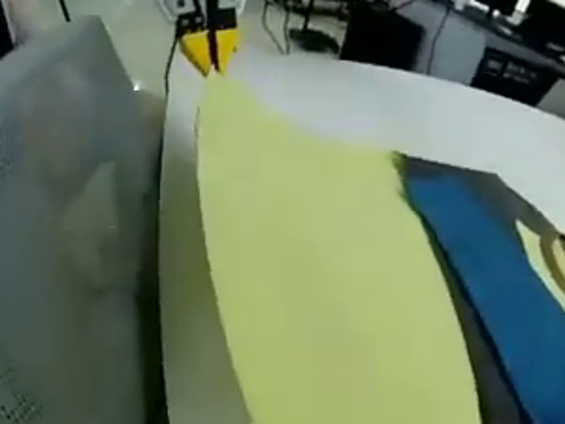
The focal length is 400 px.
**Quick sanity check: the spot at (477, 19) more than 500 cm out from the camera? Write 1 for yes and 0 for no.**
0

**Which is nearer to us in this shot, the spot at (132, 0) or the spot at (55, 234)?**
The spot at (55, 234).

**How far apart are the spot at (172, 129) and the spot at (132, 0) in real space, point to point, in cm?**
465.2 cm.

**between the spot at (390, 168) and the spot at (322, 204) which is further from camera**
The spot at (390, 168).

